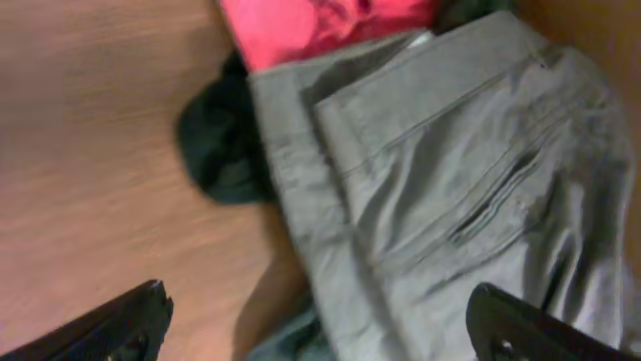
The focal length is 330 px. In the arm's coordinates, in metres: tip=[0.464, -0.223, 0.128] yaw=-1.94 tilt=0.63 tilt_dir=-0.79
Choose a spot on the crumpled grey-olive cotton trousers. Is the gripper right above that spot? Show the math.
Crumpled grey-olive cotton trousers: at (451, 181)
Going straight down, the gripper lands at: (261, 256)
Error right in the picture ≈ 0.093 m
Error up in the picture ≈ 0.047 m
Picture right, in the arm's axes = (cos(yaw), sin(yaw)) = (cos(-1.94), sin(-1.94)) = (-0.361, -0.933)
Picture up, in the arm's axes = (-sin(yaw), cos(yaw)) = (0.933, -0.361)
Move = error right * picture right + error up * picture up = 0.093 * (-0.361, -0.933) + 0.047 * (0.933, -0.361) = (0.010, -0.104) m
New position = tip + move = (0.464, -0.223) + (0.010, -0.104) = (0.474, -0.327) m
Distance to move = sqrt(0.010^2 + (-0.104)^2) = 0.104 m
Lined up (within 0.02 m)? 0.104 >= 0.02, so no
